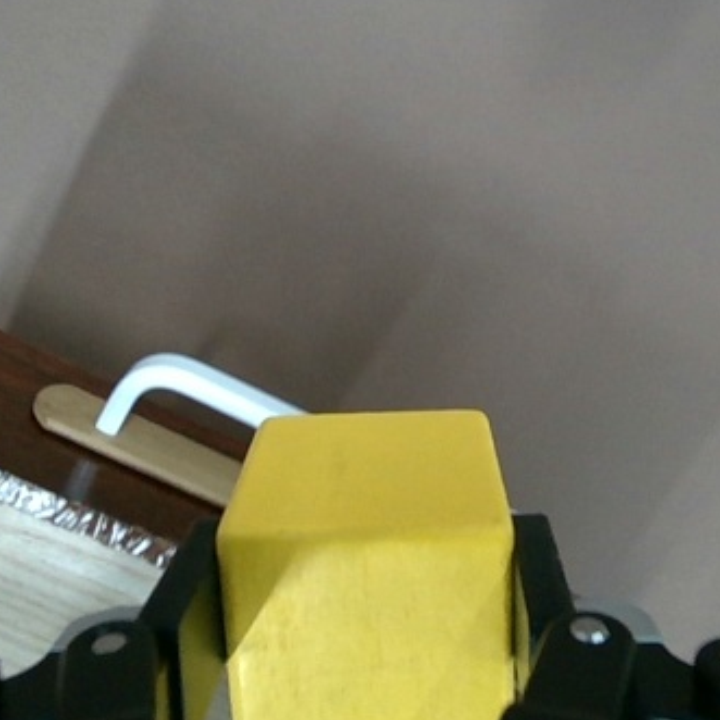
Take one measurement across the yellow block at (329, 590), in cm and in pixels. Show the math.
Actual size ≈ 4.7 cm
Edge pixels: (222, 590), (510, 590)
Size in pixels = 510 - 222 = 288 px
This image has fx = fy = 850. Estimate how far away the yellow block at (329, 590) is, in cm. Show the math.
Depth = focal length · actual size / size in pixels = 850 · 4.7 / 288 = 13.9 cm
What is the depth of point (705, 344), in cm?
43.9
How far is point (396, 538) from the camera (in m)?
0.136
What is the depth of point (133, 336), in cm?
41.1
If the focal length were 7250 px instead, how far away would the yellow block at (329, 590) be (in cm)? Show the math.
Depth = focal length · actual size / size in pixels = 7250 · 4.7 / 288 = 118.3 cm
